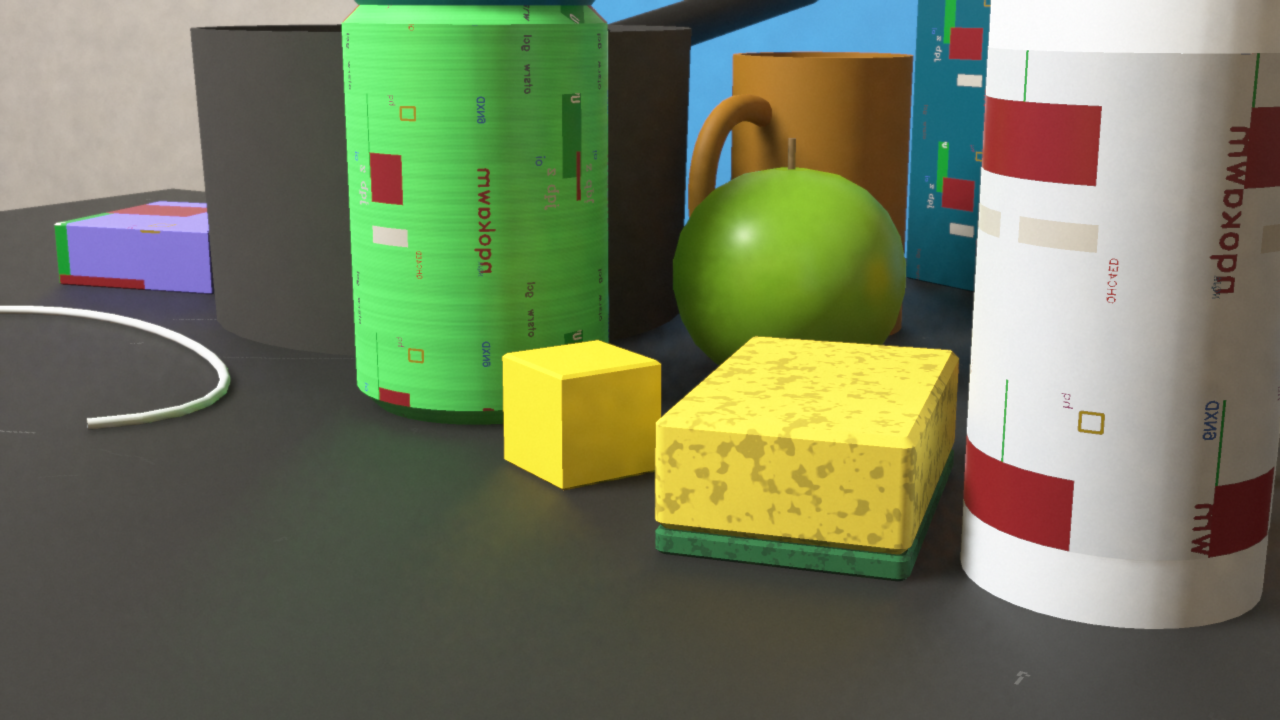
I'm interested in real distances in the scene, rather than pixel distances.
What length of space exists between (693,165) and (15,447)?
245 millimetres

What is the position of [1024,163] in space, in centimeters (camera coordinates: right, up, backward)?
(7.8, 4.0, -30.2)

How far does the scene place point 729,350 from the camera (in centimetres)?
48.1

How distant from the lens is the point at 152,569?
0.34m

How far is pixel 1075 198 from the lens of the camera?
11.58 inches

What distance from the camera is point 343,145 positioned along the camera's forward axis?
20.58 inches

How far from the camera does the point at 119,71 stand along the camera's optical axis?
11.350 ft

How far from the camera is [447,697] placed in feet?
0.91

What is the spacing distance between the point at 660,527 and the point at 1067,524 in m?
0.09

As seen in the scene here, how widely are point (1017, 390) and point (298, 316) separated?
31.3cm

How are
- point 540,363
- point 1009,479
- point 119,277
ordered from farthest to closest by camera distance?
point 119,277 → point 540,363 → point 1009,479

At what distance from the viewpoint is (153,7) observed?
3399 millimetres

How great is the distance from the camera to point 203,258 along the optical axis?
651mm

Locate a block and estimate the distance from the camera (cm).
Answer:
[581,413], 39.1 cm

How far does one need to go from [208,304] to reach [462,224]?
0.24 m

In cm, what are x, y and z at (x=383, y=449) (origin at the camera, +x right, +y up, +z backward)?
(-7.4, -2.6, -42.9)

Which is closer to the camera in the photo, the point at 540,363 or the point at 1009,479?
the point at 1009,479

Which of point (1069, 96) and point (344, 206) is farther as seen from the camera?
point (344, 206)
